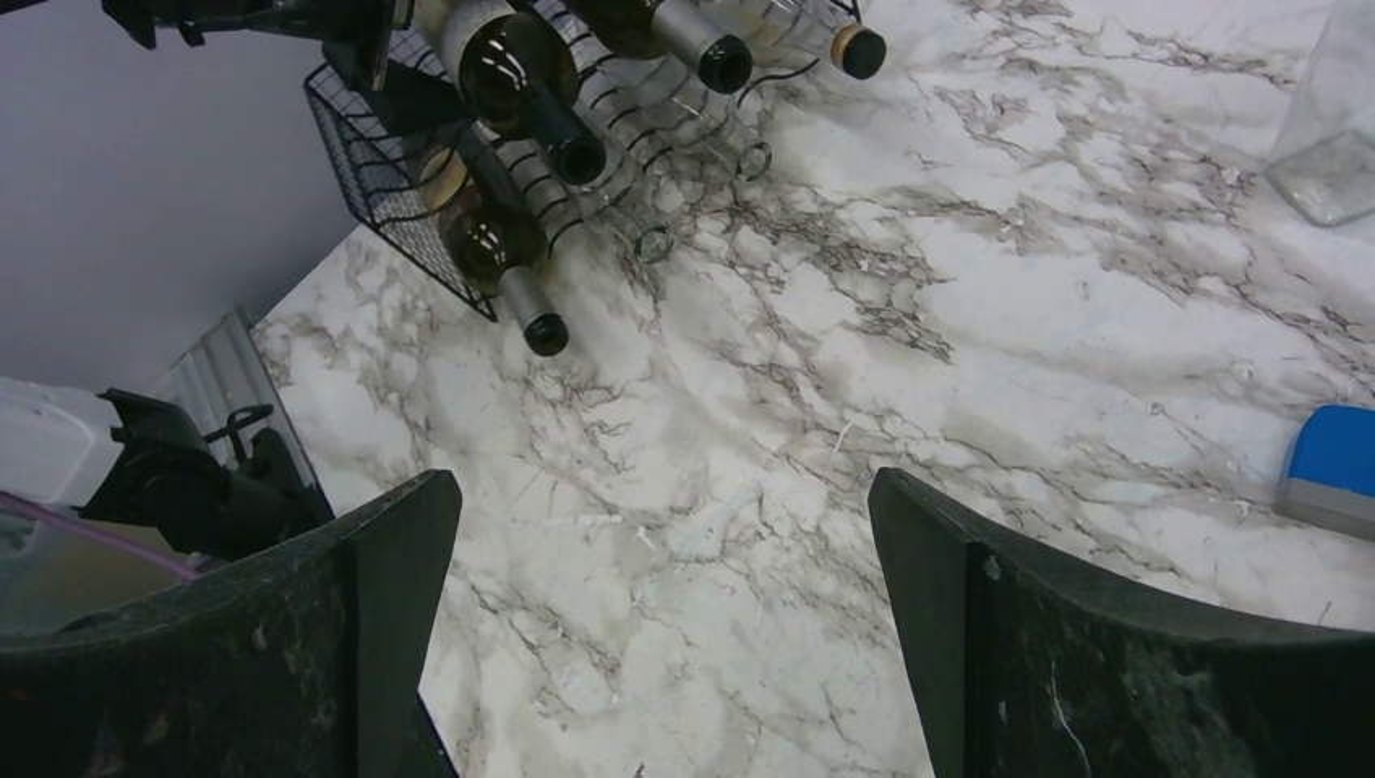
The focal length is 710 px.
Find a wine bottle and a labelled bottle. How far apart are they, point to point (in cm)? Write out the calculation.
Wine bottle: at (503, 52), depth ≈ 41.8 cm
Labelled bottle: at (493, 239), depth ≈ 50.8 cm
Gap across the image ≈ 9.7 cm
Depth gap = 50.8 − 41.8 = 9.0 cm
Straight-line distance = √(gap across the image² + depth gap²) = √(9.7² + 9.0²) = 13.2 cm
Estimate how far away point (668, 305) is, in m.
0.505
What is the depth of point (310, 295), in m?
0.688
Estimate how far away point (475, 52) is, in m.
0.420
